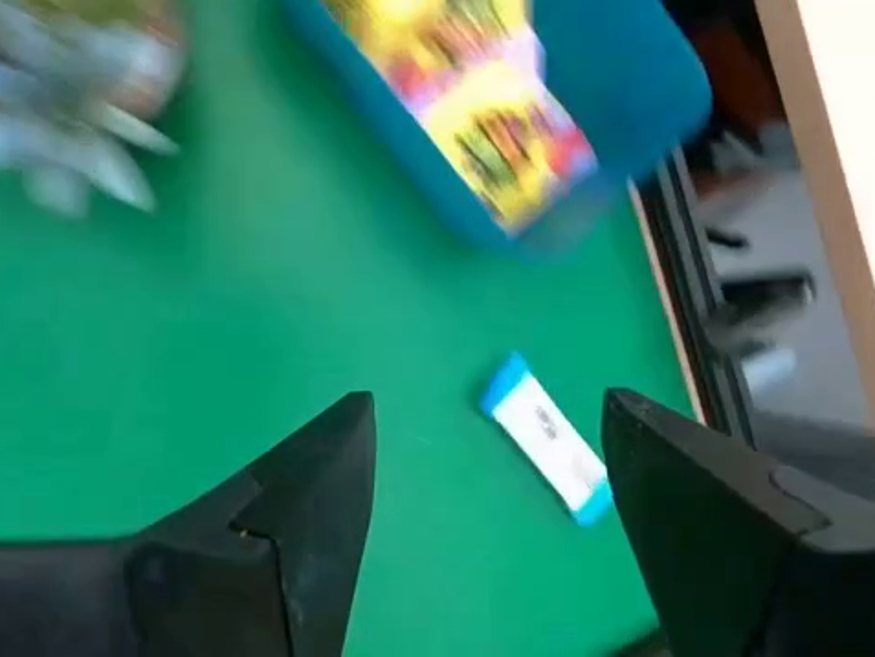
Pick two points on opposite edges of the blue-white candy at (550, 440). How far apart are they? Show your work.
True size: about 2.9 cm
Edges: (529, 458), (570, 424)
Apparent size = sqrt((570 - 529)^2 + (458 - 424)^2) = 53 px
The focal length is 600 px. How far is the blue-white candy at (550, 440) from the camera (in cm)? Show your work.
Distance from the camera = focal length * true size / apparent size = 600 * 2.9 / 53 = 32.8 cm
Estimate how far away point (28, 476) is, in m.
0.249
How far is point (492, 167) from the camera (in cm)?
29.3
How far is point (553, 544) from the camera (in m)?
0.318
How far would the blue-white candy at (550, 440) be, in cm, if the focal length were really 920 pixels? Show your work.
Distance from the camera = focal length * true size / apparent size = 920 * 2.9 / 53 = 50.3 cm
